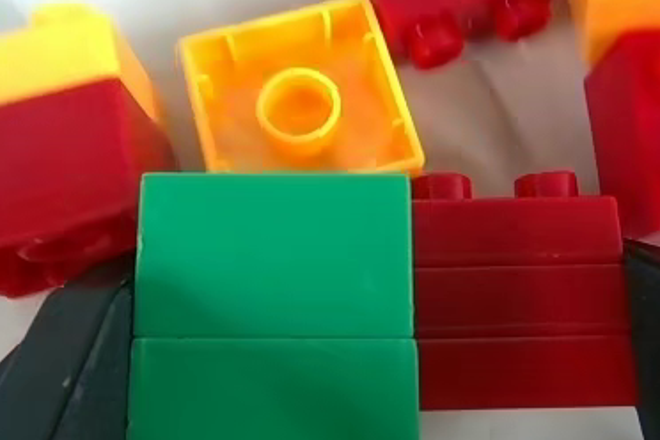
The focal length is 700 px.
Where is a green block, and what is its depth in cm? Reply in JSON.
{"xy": [270, 254], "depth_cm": 8.4}
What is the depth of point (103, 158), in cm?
9.7
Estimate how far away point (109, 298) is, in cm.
8.0
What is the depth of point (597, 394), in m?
0.09
